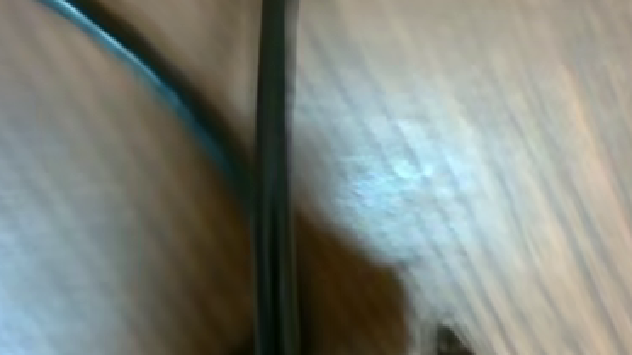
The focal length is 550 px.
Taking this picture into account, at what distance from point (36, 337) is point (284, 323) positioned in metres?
0.04

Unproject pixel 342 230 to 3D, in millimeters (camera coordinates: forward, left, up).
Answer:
(98, -5, -9)

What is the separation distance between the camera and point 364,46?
0.09 metres

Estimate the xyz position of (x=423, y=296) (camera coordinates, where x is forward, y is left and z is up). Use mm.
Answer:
(104, -21, -22)

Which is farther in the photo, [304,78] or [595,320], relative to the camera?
[595,320]

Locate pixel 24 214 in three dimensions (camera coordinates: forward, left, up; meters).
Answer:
(0.089, 0.045, -0.006)

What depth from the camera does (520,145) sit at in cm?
10.1

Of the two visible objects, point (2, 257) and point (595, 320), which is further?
point (595, 320)

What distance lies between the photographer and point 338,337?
4.03 inches

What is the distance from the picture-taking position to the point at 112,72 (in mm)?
87

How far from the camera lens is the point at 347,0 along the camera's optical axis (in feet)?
0.29

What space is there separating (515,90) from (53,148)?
3.08 inches

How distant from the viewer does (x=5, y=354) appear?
93 millimetres

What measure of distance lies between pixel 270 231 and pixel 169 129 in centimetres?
2.3

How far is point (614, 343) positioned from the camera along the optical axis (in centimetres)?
11.5

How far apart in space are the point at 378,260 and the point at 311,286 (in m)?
0.01

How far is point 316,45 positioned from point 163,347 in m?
0.06

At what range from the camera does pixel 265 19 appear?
3.40 inches

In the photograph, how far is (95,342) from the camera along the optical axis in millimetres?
96

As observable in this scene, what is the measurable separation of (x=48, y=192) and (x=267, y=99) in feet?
0.12
